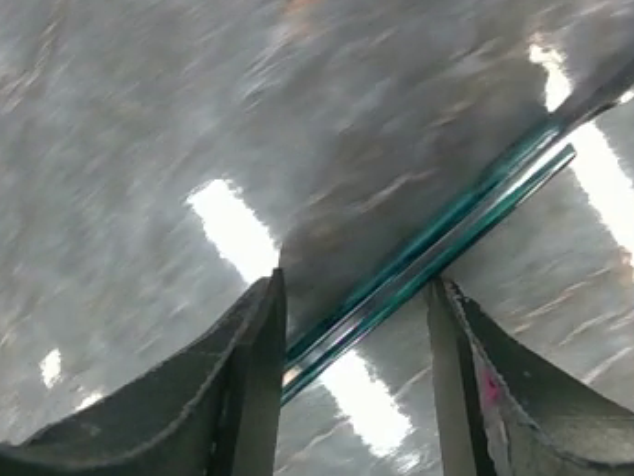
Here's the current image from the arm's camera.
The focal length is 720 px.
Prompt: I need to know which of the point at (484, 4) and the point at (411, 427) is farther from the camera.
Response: The point at (411, 427) is the more distant one.

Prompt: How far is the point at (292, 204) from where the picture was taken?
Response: Maybe 0.152 m.

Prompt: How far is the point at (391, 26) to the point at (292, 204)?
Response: That's roughly 0.042 m.

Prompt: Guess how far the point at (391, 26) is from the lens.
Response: Its depth is about 0.137 m.

